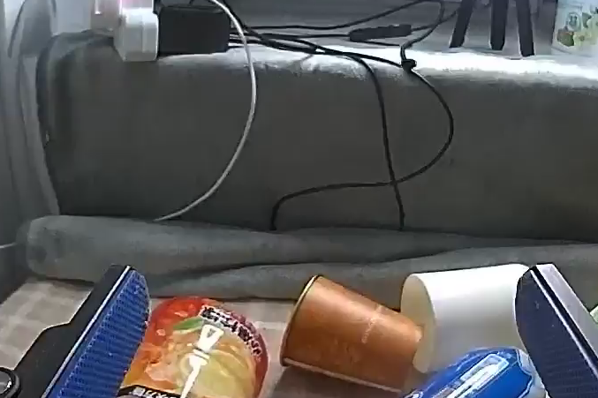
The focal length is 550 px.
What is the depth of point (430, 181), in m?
0.446
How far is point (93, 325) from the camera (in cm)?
8.8
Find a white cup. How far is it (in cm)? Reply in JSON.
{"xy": [463, 311], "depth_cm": 33.7}
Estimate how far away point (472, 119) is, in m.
0.429
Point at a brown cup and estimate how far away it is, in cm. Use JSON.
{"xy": [344, 336], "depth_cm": 32.7}
